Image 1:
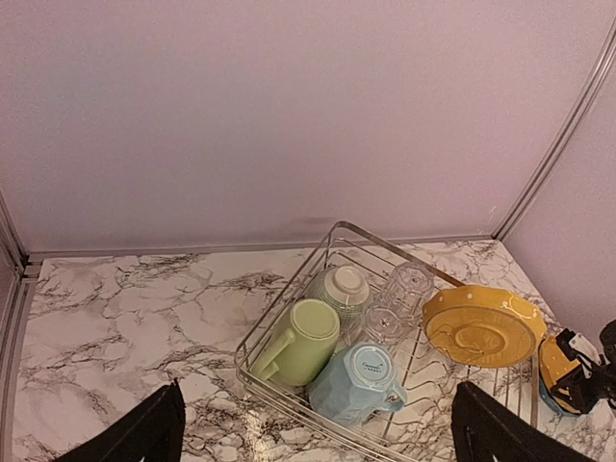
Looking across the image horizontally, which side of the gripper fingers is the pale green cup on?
left

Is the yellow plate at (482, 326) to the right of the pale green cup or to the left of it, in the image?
right

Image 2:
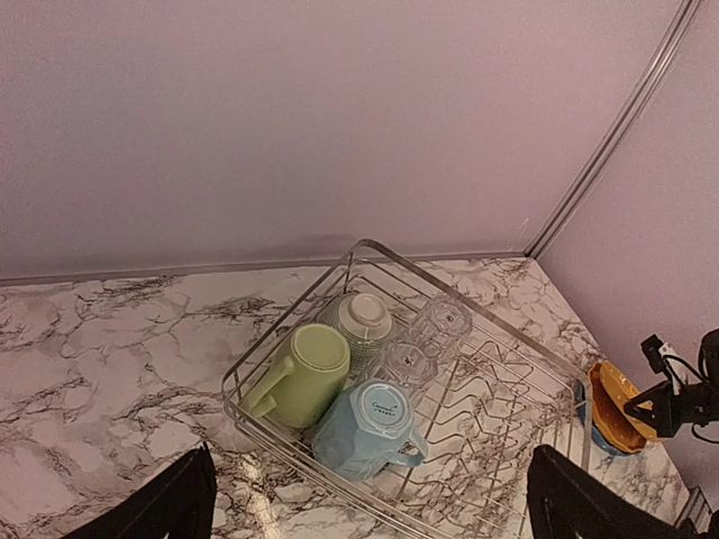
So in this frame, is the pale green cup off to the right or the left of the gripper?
left

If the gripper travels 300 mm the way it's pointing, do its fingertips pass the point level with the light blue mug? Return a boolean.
true

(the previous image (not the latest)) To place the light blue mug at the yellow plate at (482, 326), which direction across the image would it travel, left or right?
right

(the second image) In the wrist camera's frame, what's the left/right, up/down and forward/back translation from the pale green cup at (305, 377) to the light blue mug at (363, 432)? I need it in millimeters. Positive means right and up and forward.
52, -40, -34

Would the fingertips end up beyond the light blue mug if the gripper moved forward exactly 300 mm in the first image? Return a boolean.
true

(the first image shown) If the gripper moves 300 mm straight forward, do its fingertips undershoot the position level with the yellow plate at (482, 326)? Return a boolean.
false

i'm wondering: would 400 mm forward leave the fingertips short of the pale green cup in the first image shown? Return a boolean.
false

